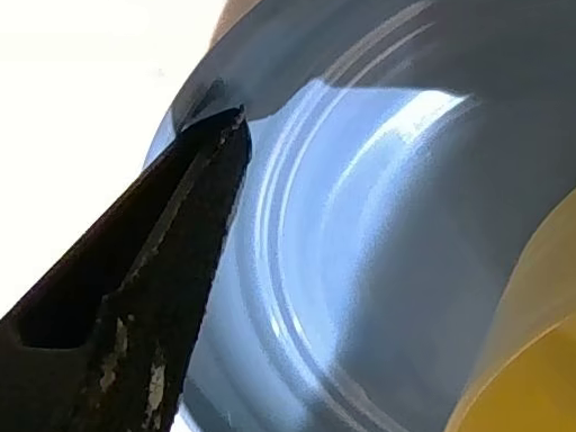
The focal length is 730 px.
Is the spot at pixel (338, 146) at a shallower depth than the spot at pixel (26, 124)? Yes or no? yes
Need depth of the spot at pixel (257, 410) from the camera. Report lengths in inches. 6.8 in
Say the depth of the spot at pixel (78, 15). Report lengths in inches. 6.2 in
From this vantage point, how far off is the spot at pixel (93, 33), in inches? 6.3 in
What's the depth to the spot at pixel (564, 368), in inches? 5.7 in
